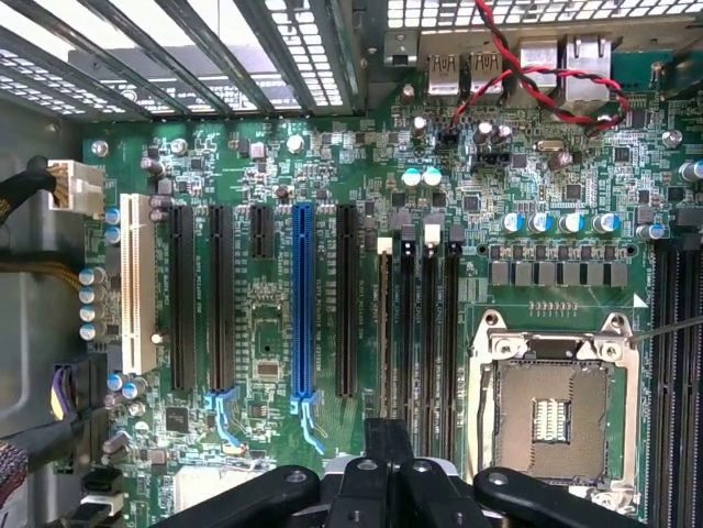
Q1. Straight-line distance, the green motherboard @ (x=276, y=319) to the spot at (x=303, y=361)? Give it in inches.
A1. about 1.0 inches

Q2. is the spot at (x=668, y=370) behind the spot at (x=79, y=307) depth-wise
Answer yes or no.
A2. no

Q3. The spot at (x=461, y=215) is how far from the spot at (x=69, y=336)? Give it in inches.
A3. about 8.0 inches

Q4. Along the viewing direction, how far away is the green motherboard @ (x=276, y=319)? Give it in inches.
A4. about 8.4 inches

